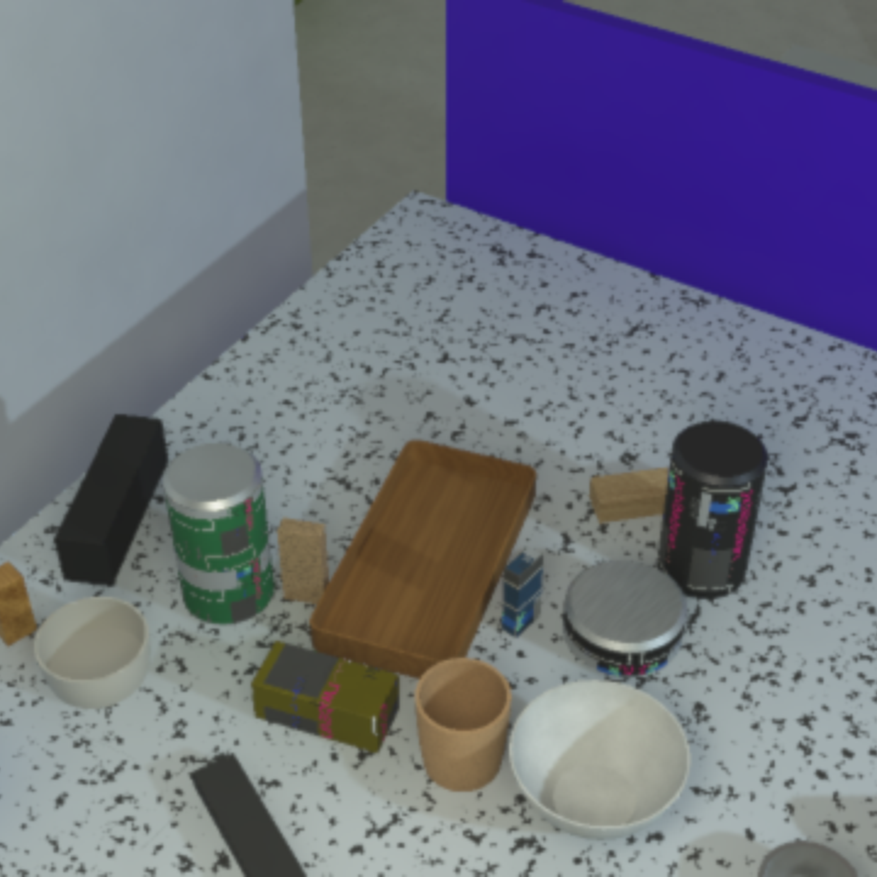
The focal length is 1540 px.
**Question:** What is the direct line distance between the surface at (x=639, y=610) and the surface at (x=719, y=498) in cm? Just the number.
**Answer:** 9.6

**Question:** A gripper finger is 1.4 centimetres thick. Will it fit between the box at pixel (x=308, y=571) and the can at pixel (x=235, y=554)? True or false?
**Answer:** False.

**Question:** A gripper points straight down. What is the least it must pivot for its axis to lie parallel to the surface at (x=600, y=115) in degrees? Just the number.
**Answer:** 0

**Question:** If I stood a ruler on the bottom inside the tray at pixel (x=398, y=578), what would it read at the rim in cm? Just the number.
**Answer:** 2.1

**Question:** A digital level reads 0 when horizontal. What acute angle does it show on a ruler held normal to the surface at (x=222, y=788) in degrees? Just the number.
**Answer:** 90

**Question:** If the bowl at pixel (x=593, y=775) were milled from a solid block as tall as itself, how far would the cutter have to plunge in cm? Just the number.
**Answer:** 5.0

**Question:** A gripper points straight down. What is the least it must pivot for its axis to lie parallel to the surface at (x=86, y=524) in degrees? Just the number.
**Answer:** 90

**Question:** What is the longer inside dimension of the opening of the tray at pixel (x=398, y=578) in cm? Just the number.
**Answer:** 20.2

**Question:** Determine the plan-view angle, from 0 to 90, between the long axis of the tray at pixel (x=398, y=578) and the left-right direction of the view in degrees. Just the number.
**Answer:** 71

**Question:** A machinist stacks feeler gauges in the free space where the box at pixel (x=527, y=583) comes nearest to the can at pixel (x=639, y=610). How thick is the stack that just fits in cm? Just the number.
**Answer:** 1.7

